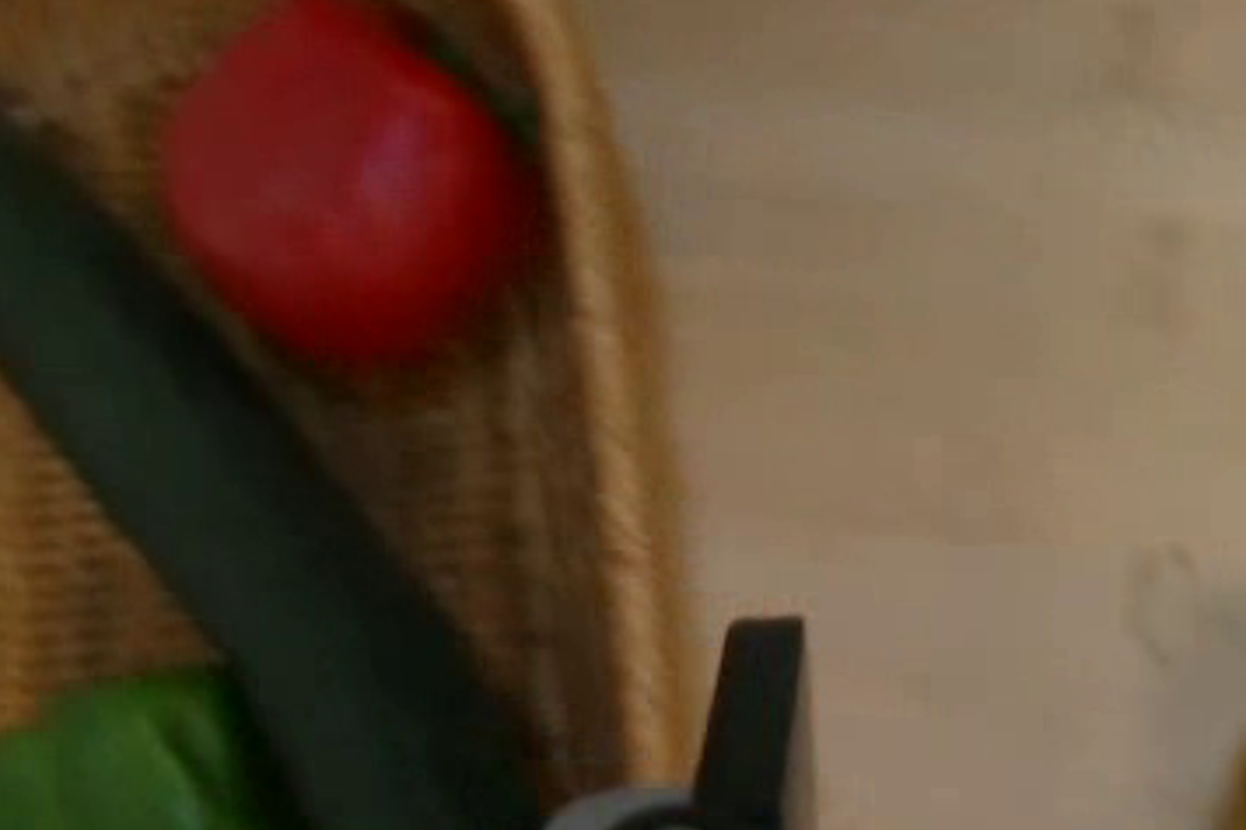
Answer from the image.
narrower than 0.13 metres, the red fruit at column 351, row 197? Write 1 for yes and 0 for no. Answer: 1
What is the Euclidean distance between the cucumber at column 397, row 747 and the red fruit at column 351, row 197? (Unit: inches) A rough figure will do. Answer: approx. 4 inches
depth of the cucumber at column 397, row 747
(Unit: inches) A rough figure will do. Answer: approx. 14 inches
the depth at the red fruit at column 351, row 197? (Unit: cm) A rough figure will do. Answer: approx. 40 centimetres
